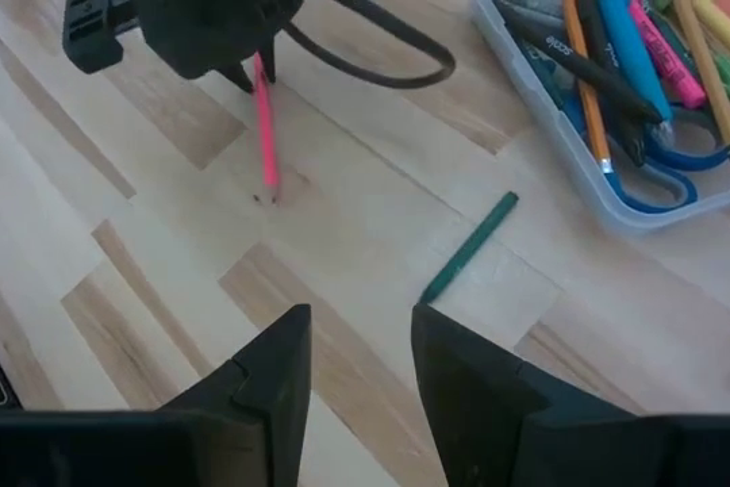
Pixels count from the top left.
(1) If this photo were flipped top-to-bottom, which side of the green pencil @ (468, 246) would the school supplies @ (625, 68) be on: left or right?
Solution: Right.
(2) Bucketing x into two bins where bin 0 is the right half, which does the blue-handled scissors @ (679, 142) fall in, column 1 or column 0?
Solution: Column 0.
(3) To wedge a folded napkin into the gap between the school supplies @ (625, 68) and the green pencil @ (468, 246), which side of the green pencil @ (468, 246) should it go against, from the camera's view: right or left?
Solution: Right.
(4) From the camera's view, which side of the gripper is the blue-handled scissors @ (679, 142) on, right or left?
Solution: Right.
